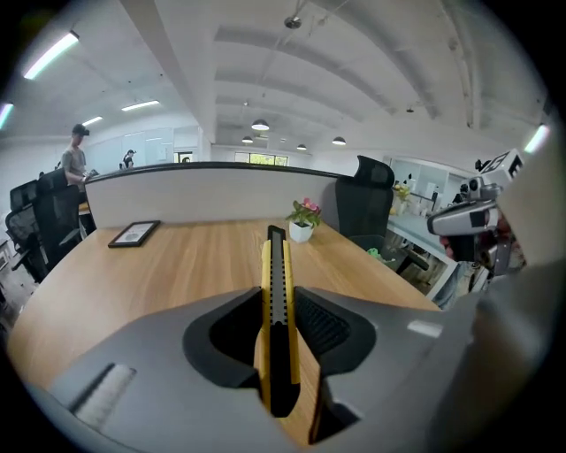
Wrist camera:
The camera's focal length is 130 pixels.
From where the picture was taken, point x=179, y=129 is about 327.6 centimetres away.
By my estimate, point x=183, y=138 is 346.6 centimetres from the camera.
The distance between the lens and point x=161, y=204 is 46.4 centimetres.
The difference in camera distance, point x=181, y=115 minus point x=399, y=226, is 218.8 centimetres.
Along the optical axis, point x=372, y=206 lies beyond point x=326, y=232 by 16.5 centimetres.
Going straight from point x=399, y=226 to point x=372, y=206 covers 35.9 centimetres.
